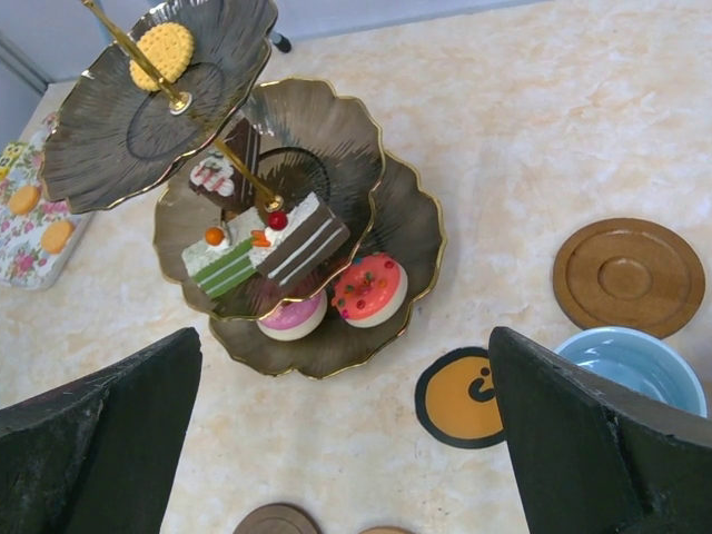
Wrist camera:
Input: If I draw an arrow from the light blue mug to the gripper, does it point right or left?
Output: Left
Input: Is the gripper's left side, from the camera's view, the side facing the light blue mug?
Output: No
